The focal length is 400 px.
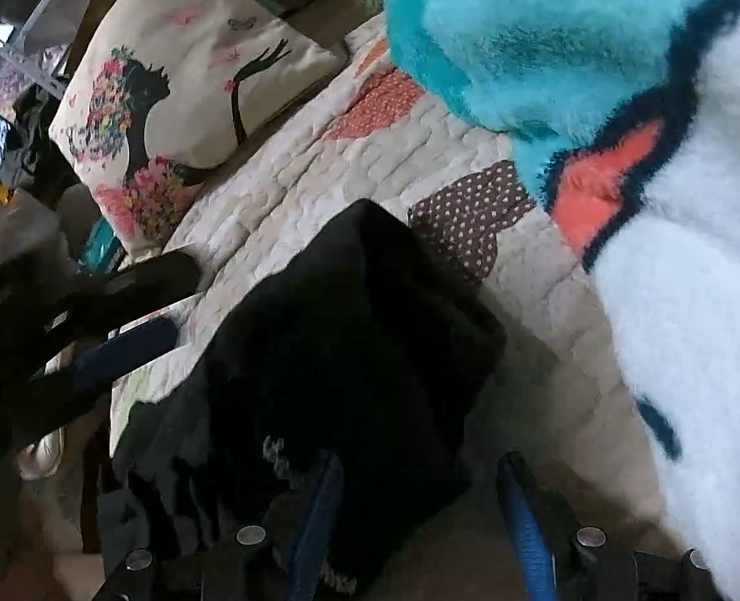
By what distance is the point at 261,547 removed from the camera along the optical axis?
6.8 centimetres

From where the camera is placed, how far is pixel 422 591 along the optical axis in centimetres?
10.9

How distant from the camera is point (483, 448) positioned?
4.82 inches

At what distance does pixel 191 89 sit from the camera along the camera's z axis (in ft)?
1.18

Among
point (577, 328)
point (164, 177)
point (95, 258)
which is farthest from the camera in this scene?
point (95, 258)

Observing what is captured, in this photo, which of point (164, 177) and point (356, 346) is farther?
point (164, 177)

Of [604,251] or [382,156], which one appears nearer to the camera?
[604,251]

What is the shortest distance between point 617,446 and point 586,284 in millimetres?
57

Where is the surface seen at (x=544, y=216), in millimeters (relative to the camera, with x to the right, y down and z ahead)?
(69, -36, 146)

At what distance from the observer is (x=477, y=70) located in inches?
5.10

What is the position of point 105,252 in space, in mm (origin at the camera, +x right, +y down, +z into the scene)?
(-433, -94, 538)

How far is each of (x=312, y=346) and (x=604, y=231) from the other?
0.343 feet

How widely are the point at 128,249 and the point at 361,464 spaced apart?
0.51 meters

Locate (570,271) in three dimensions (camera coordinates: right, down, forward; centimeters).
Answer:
(7.2, -1.2, 13.0)

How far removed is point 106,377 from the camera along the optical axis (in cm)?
15.5

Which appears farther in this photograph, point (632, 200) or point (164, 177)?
point (164, 177)

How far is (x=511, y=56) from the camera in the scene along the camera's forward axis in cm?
9.6

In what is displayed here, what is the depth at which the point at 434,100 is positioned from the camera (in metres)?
0.23

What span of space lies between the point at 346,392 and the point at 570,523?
8.3 cm

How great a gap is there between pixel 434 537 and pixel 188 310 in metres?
0.30

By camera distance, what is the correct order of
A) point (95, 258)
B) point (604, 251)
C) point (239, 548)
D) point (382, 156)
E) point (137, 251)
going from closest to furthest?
point (239, 548), point (604, 251), point (382, 156), point (137, 251), point (95, 258)

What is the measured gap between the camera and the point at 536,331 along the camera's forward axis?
130 mm

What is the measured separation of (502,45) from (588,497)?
0.14 m
